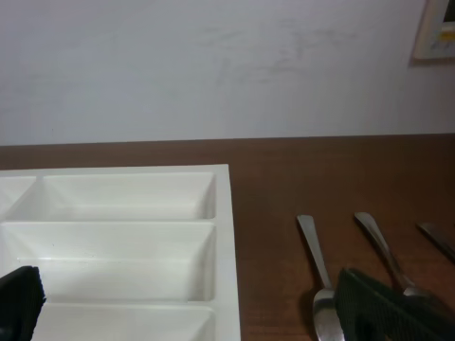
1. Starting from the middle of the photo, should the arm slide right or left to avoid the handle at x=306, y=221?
left
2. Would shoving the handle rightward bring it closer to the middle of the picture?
no
